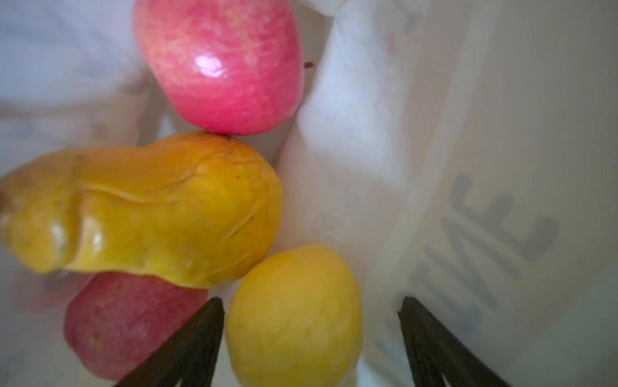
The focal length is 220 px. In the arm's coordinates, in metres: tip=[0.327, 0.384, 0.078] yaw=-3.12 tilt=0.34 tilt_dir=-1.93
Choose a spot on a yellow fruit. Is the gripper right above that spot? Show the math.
Yellow fruit: at (312, 321)
Spot straight below the gripper: (309, 310)
Error right in the picture: about -0.001 m
Error up in the picture: about 0.006 m, ignoring height (the point only appears below the landing spot because of the viewpoint)
Picture right, in the arm's axes = (cos(yaw), sin(yaw)) = (cos(-3.12), sin(-3.12)) = (-1.000, -0.022)
Picture up, in the arm's axes = (-sin(yaw), cos(yaw)) = (0.022, -1.000)
Move = error right * picture right + error up * picture up = -0.001 * (-1.000, -0.022) + 0.006 * (0.022, -1.000) = (0.001, -0.006) m
New position = tip + move = (0.327, 0.384) + (0.001, -0.006) = (0.328, 0.378) m
Length of the move = sqrt(0.001^2 + (-0.006)^2) = 0.006 m
Lined up (within 0.02 m)? 0.006 < 0.02, so yes
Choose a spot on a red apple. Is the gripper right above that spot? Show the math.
Red apple: at (222, 50)
Spot straight below the gripper: (309, 310)
Error right in the picture: about -0.029 m
Error up in the picture: about 0.094 m
Picture right, in the arm's axes = (cos(yaw), sin(yaw)) = (cos(-3.12), sin(-3.12)) = (-1.000, -0.022)
Picture up, in the arm's axes = (-sin(yaw), cos(yaw)) = (0.022, -1.000)
Move = error right * picture right + error up * picture up = -0.029 * (-1.000, -0.022) + 0.094 * (0.022, -1.000) = (0.031, -0.093) m
New position = tip + move = (0.327, 0.384) + (0.031, -0.093) = (0.358, 0.291) m
Length of the move = sqrt(0.031^2 + (-0.093)^2) = 0.098 m
Lined up (within 0.02 m)? 0.098 >= 0.02, so no
